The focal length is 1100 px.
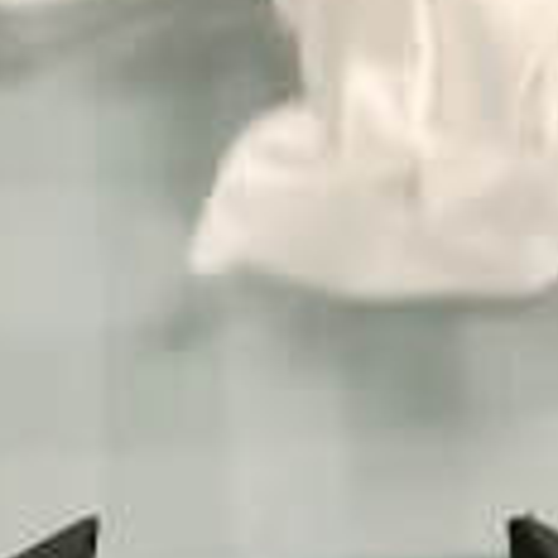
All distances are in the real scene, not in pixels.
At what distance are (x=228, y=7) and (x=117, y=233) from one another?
0.284ft

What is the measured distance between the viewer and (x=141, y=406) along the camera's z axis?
37.5 cm

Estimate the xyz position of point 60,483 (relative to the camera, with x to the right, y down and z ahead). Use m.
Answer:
(-0.074, 0.069, 0.371)

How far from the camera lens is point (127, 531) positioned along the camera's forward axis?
1.219 feet

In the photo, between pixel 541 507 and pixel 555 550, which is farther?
pixel 541 507

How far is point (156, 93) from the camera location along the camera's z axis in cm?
38.2

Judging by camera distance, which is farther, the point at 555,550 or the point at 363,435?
the point at 363,435

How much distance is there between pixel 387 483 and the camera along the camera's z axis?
14.91 inches

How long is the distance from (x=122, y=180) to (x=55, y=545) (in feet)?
0.720

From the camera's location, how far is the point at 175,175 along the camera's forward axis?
0.381m

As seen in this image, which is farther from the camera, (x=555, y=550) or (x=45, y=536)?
(x=45, y=536)

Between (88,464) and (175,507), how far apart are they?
3.3 centimetres

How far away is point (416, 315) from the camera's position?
0.383m

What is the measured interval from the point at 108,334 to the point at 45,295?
25 mm

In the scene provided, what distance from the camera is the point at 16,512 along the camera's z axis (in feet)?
1.213

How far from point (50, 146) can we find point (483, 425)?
178mm

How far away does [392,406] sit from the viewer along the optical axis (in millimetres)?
381

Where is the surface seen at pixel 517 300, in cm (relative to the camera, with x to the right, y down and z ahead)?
(8.3, 0.8, 38.5)

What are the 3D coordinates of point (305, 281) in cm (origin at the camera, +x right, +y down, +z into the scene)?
(0.9, 0.1, 37.6)

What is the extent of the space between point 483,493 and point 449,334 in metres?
0.057

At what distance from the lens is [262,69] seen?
0.384m
